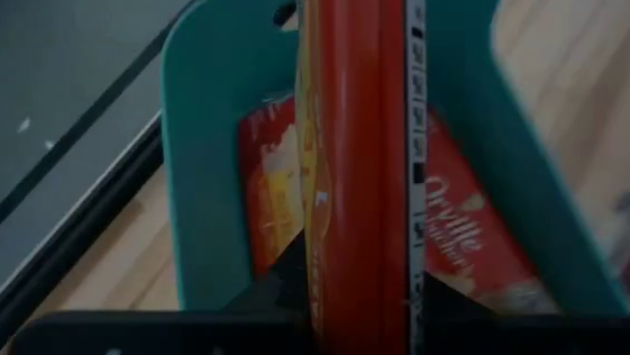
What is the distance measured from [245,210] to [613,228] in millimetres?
242

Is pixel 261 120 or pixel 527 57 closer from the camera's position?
pixel 261 120

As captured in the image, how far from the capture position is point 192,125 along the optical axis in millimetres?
199

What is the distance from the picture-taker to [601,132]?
26.8cm

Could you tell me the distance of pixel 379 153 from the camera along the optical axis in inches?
2.02

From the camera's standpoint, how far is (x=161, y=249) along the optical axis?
0.28 meters

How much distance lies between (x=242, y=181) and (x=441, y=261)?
0.429 ft

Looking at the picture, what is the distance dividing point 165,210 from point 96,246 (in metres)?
0.06

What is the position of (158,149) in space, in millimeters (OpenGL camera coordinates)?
(-134, 24, -308)

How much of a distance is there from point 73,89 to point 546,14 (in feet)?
5.34

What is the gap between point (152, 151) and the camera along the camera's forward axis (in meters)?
0.30

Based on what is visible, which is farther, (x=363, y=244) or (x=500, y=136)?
(x=500, y=136)

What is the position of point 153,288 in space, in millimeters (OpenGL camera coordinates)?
(-122, -83, -268)

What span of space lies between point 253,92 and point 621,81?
0.906 feet

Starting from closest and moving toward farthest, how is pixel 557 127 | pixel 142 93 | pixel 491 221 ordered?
pixel 491 221, pixel 557 127, pixel 142 93

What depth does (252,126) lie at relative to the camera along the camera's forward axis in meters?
0.24

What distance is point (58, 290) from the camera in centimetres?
27.8

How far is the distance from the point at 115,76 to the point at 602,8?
154.1 cm

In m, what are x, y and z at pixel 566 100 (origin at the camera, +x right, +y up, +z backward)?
(0.191, 0.059, -0.280)

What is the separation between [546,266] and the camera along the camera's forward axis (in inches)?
8.08

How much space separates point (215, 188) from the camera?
202mm

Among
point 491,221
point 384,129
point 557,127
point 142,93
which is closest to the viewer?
point 384,129
